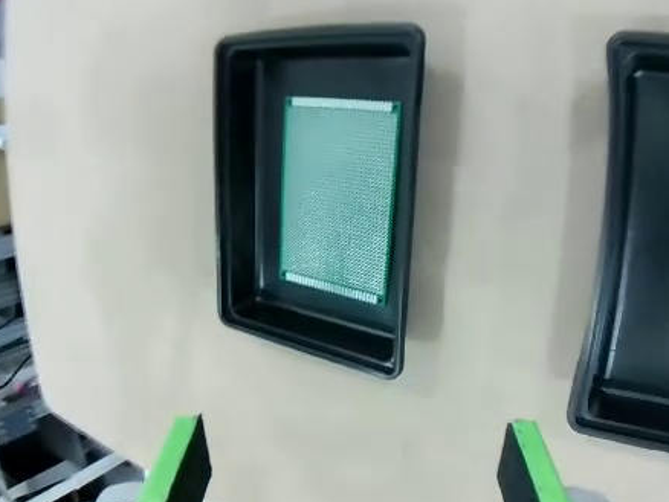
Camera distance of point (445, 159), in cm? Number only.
28.8

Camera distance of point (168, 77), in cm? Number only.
38.7

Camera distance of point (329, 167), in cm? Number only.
32.6

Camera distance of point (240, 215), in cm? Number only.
35.2

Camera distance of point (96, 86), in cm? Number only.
43.7

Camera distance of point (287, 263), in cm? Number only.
35.8

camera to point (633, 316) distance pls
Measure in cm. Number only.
24.5

